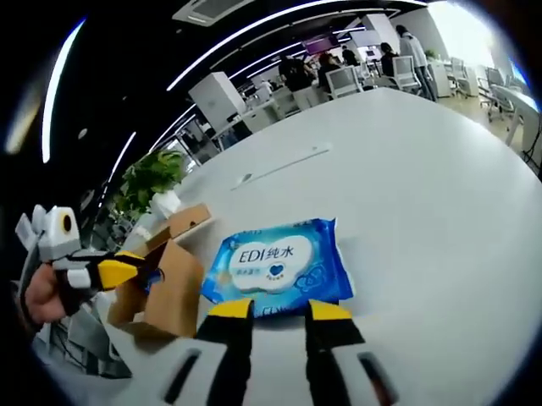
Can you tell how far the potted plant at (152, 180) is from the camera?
Approx. 22.7 inches.

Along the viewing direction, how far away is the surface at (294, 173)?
Approx. 15.2 inches.

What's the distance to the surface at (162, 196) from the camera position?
Approx. 25.4 inches.

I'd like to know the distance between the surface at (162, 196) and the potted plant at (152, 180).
Approx. 3.6 inches.

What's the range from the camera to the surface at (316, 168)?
Approx. 14.0 inches.

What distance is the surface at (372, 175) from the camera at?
Approx. 10.1 inches.

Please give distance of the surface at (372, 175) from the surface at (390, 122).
Approx. 9.5 inches.

